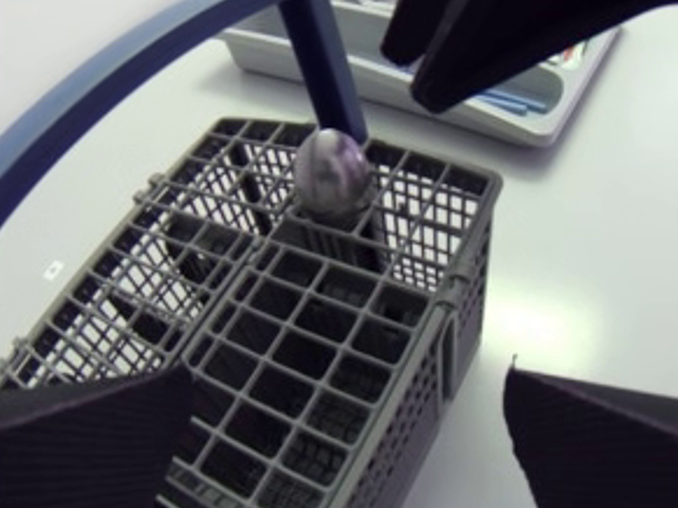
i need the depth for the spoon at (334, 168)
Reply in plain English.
Along the camera's viewing axis, the spoon at (334, 168) is 19.0 cm out.
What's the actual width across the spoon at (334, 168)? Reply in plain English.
The span of the spoon at (334, 168) from edge to edge is 2.9 cm.
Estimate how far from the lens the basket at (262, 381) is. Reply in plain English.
The basket at (262, 381) sits 17.0 cm from the camera.
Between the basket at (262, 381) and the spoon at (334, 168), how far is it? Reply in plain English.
Going straight from the spoon at (334, 168) to the basket at (262, 381) covers 7.9 cm.
